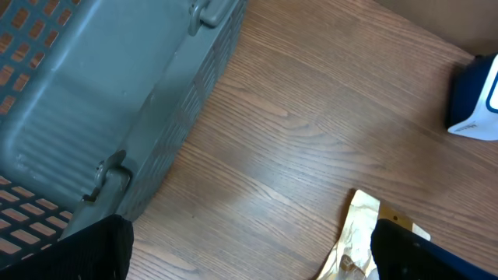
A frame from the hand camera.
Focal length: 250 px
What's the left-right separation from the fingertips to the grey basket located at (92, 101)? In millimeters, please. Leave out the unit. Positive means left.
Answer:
246
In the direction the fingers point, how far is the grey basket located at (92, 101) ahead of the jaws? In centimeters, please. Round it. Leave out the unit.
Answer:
31
